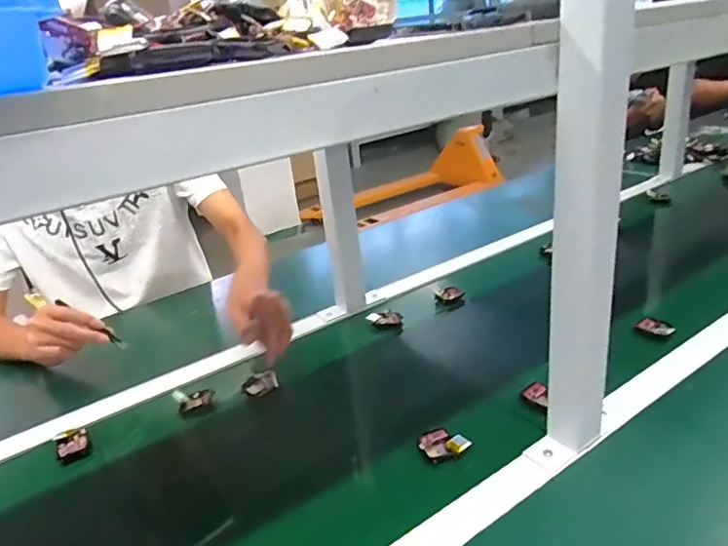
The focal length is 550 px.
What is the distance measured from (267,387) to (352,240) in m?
0.266

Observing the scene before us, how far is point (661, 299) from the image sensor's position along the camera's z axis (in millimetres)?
1435

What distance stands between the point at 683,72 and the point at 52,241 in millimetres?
1288

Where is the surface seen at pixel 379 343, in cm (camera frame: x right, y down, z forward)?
(2.3, 10.6, 81.6)

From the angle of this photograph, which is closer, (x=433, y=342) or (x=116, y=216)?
(x=433, y=342)

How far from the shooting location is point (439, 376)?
704 millimetres

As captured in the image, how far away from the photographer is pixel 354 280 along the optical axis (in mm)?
876

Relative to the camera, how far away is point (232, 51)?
1.034ft

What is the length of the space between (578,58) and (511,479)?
1.300 ft

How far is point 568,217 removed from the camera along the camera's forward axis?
481 millimetres

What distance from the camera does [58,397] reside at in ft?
2.663

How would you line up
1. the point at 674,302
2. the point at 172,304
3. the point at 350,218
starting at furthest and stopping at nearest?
the point at 674,302 > the point at 172,304 > the point at 350,218

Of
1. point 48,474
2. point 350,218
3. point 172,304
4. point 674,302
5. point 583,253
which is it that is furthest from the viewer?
point 674,302

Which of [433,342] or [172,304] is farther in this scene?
[172,304]

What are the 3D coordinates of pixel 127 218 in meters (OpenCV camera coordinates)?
(-0.426, -0.097, 0.981)

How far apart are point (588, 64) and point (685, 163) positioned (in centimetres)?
109.2

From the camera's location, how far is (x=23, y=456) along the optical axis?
638 millimetres

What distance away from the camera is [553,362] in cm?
55.4

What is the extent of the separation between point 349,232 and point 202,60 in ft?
1.778

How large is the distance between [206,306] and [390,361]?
513mm

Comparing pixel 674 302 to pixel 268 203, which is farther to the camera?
pixel 268 203

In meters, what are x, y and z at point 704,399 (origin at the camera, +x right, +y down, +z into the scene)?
(0.395, 0.147, 0.634)

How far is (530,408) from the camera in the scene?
63.3cm
